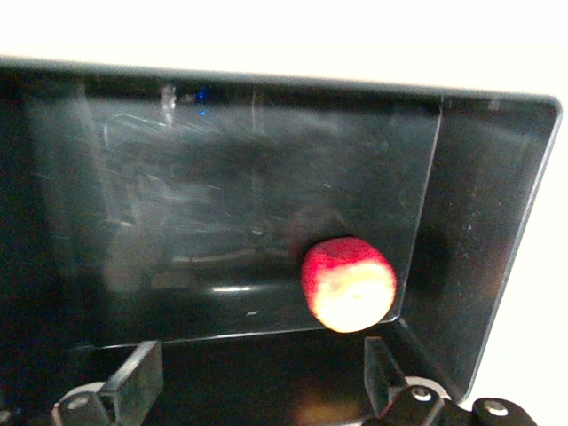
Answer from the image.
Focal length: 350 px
The apple near (348,277): how wide? No need to be exact.
Answer: about 73 mm
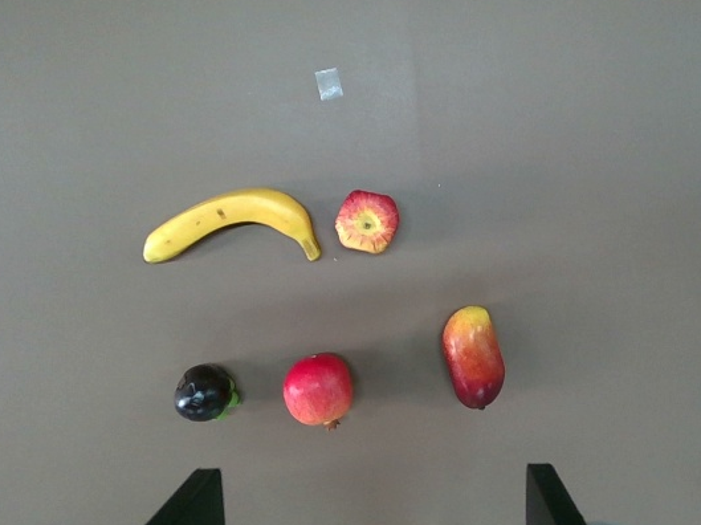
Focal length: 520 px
The small dark purple fruit near (204,395): how wide? No need to be exact.
Answer: about 62 mm
